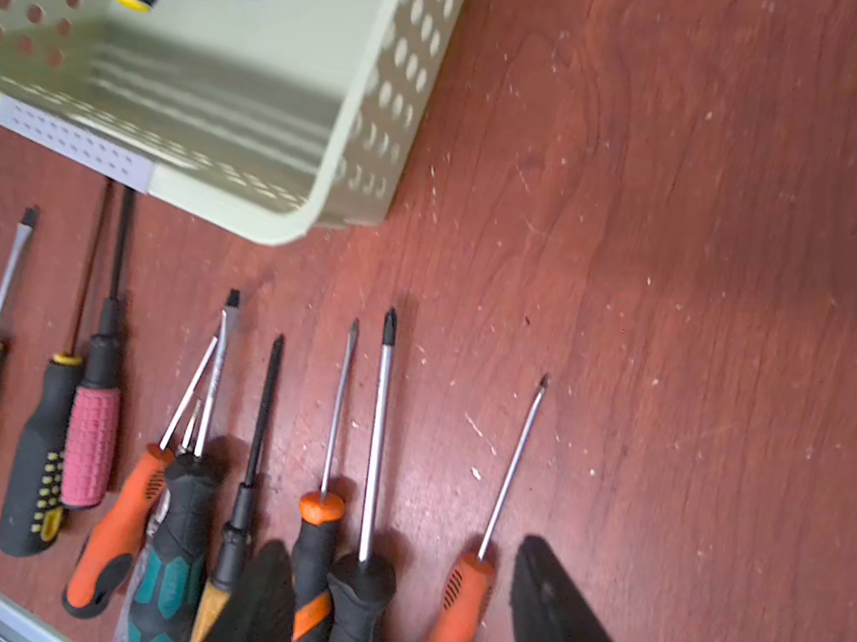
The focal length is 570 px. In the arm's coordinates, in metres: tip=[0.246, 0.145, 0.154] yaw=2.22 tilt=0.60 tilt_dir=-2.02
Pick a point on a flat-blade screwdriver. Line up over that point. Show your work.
Flat-blade screwdriver: at (319, 506)
Where the gripper would land: (524, 405)
Error right in the picture ≈ -0.087 m
Error up in the picture ≈ -0.044 m
Picture right, in the arm's axes = (cos(yaw), sin(yaw)) = (cos(2.22), sin(2.22)) = (-0.605, 0.797)
Picture up, in the arm's axes = (-sin(yaw), cos(yaw)) = (-0.797, -0.605)
Move = error right · picture right + error up · picture up = -0.087 · (-0.605, 0.797) + (-0.044) · (-0.797, -0.605) = (0.088, -0.043) m
Goal = tip + move = (0.246, 0.145) + (0.088, -0.043) = (0.334, 0.102) m
Length of the move = √(0.088² + (-0.043)²) = 0.098 m
Lined up already (within 0.02 m)? 0.098 ≥ 0.02, so no
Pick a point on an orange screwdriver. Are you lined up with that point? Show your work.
Orange screwdriver: at (109, 549)
Where the gripper would land: (524, 405)
Error right in the picture ≈ -0.197 m
Error up in the picture ≈ -0.074 m
Picture right, in the arm's axes = (cos(yaw), sin(yaw)) = (cos(2.22), sin(2.22)) = (-0.605, 0.797)
Picture up, in the arm's axes = (-sin(yaw), cos(yaw)) = (-0.797, -0.605)
Move = error right · picture right + error up · picture up = -0.197 · (-0.605, 0.797) + (-0.074) · (-0.797, -0.605) = (0.178, -0.112) m
Goal = tip + move = (0.246, 0.145) + (0.178, -0.112) = (0.424, 0.033) m
Length of the move = √(0.178² + (-0.112)²) = 0.210 m
Lined up (within 0.02 m)? 0.210 ≥ 0.02, so no
